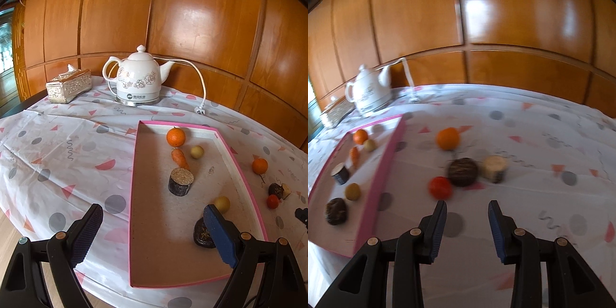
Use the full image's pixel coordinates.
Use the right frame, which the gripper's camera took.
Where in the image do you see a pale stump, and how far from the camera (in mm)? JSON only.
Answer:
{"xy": [494, 169], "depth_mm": 182}

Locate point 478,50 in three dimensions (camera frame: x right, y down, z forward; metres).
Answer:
(0.046, -0.313, 0.356)

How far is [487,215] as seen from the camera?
15.8 centimetres

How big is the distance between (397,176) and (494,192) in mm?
148

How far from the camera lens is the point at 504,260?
57mm

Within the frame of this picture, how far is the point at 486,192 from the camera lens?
7.19 inches

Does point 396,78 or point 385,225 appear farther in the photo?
point 396,78

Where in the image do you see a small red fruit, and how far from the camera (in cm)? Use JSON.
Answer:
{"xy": [440, 187], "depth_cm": 16.9}

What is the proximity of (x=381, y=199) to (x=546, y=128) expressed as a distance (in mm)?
336

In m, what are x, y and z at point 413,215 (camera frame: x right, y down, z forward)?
(-0.061, 0.075, 0.162)

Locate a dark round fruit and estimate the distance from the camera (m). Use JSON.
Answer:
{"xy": [462, 172], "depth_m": 0.185}

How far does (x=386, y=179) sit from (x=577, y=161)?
330mm

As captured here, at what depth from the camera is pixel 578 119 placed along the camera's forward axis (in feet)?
0.833

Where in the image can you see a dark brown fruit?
[336,211]

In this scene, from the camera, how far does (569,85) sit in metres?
0.313

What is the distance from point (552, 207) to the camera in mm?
153

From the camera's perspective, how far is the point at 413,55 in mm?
422

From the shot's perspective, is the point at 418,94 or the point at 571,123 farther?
the point at 418,94

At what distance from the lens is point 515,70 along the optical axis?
36.1cm

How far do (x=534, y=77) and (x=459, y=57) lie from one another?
236 millimetres

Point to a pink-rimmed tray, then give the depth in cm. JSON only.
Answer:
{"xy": [380, 182], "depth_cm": 18.6}

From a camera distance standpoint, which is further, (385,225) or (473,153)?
(473,153)
